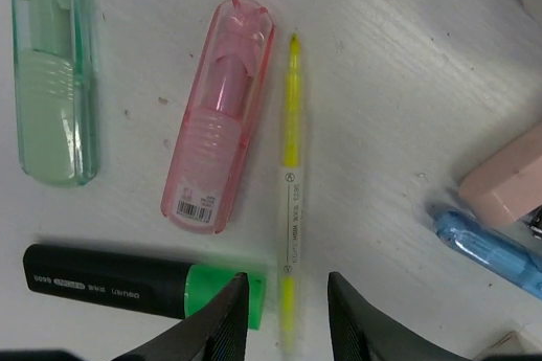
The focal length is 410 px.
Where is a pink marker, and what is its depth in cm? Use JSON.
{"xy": [219, 115], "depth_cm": 14.2}
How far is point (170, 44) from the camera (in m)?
0.143
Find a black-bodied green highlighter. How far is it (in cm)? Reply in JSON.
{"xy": [138, 281], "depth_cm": 17.2}
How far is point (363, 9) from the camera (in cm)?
13.5
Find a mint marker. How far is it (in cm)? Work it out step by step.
Pixel: (53, 79)
Edges: (13, 76), (94, 73)
Size in pixels = √((94 - 13)² + (76 - 73)²) = 81 px
Real size ≈ 2.6 cm
Depth = focal length × real size / size in pixels = 410 × 2.6 / 81 = 13.2 cm
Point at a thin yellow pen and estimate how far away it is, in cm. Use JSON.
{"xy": [290, 194], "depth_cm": 16.1}
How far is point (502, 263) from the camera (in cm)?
15.1
